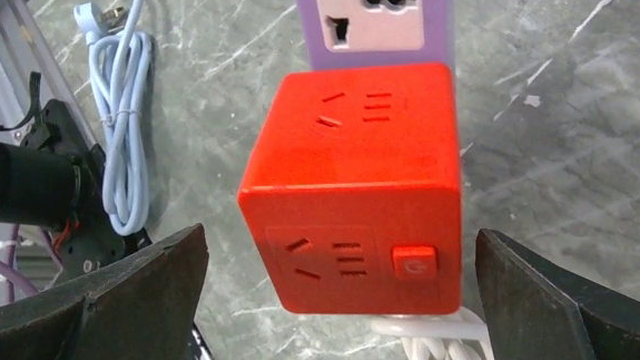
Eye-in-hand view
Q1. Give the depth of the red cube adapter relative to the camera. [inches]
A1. 4.7

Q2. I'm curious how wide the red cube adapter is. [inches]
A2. 2.2

